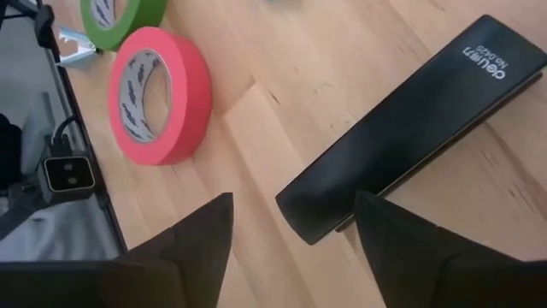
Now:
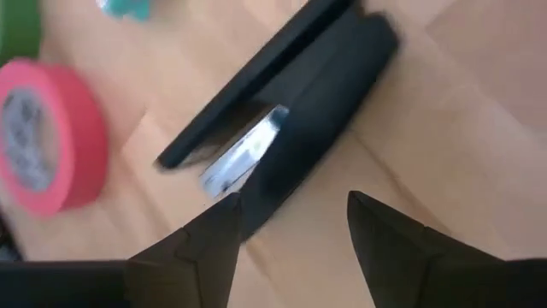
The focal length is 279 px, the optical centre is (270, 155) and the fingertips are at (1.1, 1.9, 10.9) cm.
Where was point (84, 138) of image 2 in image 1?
[194, 100]
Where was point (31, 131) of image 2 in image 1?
[140, 91]
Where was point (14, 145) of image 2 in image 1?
[128, 100]
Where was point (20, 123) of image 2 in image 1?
[135, 82]
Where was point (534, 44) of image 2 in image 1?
out of view
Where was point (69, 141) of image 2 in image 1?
[183, 100]
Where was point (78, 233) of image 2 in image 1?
[166, 190]
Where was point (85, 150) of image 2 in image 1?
[193, 111]
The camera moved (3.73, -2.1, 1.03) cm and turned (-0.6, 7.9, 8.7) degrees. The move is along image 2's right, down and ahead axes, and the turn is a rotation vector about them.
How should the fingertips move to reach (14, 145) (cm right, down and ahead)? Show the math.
In image 1: (128, 100)
Lens distortion: small
Without the rotation = (128, 100) rotated by (0.6, -7.9, -8.7) degrees = (68, 119)
Shift in x = 68 − 14 = 54 px
Pixels from centre = 68 − 270 = -202 px
Depth = (focal length × move right − pixels from centre × move ahead) / shift = (279 × 3.73 − (-202) × 1.03) / 54 = (1040.67 − (-208.06)) / 54 = 1248.73 / 54 = 23.1 cm
Right of the camera ≈ -21.5 cm
Down from the camera ≈ -0.8 cm
From the fingertips = (right, down, depth) − fingertips = (-21.5, -0.8, 23.1) − (1.1, 1.9, 10.9) = (-22.6, -2.7, 12.2) cm
Between the fingers? no
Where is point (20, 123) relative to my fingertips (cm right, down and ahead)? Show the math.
In image 1: (135, 82)
Lens distortion: small
Without the rotation = (135, 82) rotated by (0.6, -7.9, -8.7) degrees = (72, 99)
Shift in x = 72 − 20 = 52 px
Pixels from centre = 72 − 270 = -198 px
Depth = (focal length × move right − pixels from centre × move ahead) / shift = (279 × 3.73 − (-198) × 1.03) / 52 = (1040.67 − (-203.94)) / 52 = 1244.61 / 52 = 23.9 cm
Right of the camera ≈ -21.7 cm
Down from the camera ≈ -2.8 cm
From the fingertips = (right, down, depth) − fingertips = (-21.7, -2.8, 23.9) − (1.1, 1.9, 10.9) = (-22.8, -4.7, 13.0) cm
Between the fingers? no
